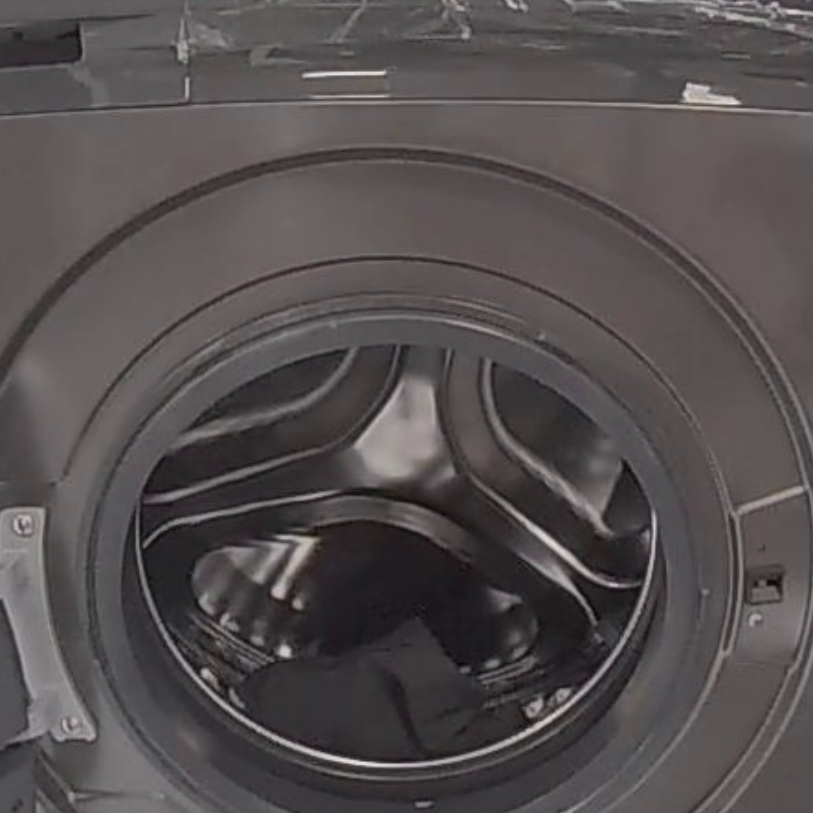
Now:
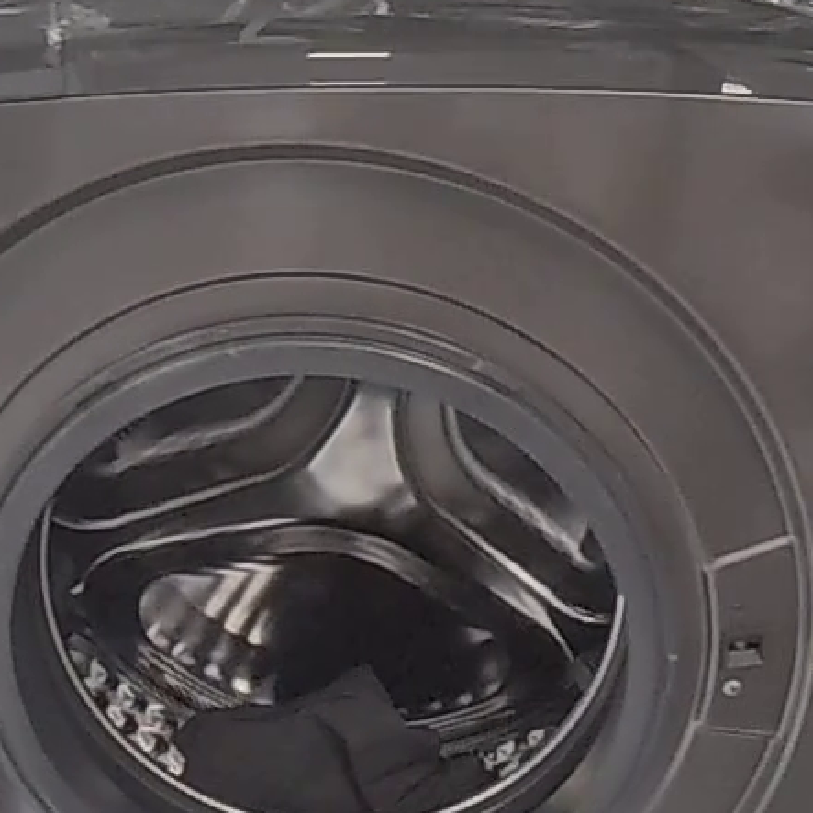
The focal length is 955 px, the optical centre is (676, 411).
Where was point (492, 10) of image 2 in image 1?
[557, 36]
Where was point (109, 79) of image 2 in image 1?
[223, 90]
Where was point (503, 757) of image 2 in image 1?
[536, 707]
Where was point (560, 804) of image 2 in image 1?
[601, 732]
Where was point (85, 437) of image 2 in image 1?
[195, 401]
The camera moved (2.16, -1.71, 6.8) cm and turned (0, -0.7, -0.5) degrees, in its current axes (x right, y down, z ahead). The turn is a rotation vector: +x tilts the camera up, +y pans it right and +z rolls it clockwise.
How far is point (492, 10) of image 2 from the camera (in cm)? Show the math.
Same point in image 1: (557, 36)
Lens distortion: too large to triangulate
Estimated depth ≈ 33.0 cm
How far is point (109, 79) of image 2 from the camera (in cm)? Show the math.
Same point in image 1: (223, 90)
Lens distortion: too large to triangulate
Estimated depth ≈ 30.7 cm
